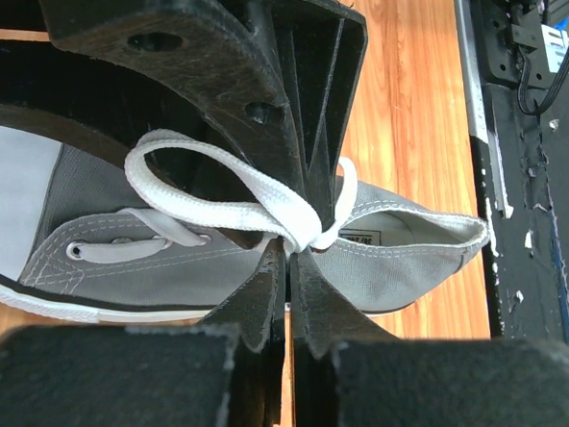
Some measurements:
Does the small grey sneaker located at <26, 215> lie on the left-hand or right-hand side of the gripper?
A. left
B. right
A.
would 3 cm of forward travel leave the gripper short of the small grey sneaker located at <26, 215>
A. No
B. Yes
A.
